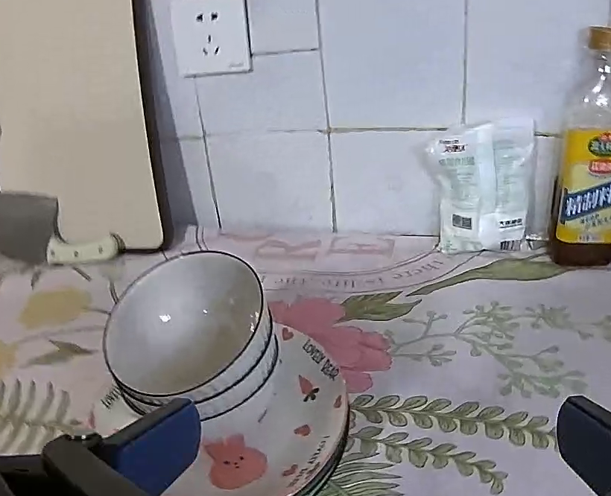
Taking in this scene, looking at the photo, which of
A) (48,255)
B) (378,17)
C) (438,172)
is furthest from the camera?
(48,255)

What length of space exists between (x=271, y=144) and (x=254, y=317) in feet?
1.08

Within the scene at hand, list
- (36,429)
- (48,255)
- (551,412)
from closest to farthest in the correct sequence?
(551,412) → (36,429) → (48,255)

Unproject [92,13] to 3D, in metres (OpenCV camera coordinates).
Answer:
(-0.251, -0.269, 0.568)

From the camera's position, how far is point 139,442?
0.11 meters

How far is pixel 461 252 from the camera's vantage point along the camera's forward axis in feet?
2.00

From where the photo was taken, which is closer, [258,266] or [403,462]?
[403,462]

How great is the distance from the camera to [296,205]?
680 mm

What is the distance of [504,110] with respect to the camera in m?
0.56

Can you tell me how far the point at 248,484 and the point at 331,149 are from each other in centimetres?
39.3

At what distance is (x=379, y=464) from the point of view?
1.271 feet

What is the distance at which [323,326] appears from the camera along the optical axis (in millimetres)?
530

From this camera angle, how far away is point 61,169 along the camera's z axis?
2.180 feet

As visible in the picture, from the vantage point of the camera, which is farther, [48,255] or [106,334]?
[48,255]

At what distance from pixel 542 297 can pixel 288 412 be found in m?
0.29

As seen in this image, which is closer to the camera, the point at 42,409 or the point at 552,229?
the point at 42,409

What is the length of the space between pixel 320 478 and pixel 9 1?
2.128 ft

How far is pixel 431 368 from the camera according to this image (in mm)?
465

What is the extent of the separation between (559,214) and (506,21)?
213 mm

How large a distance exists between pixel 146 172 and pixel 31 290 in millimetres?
212

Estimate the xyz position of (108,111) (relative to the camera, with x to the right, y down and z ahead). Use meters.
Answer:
(-0.236, -0.162, 0.617)

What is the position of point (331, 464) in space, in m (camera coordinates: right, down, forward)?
(0.015, 0.142, 0.346)

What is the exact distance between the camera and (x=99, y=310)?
59.7 cm
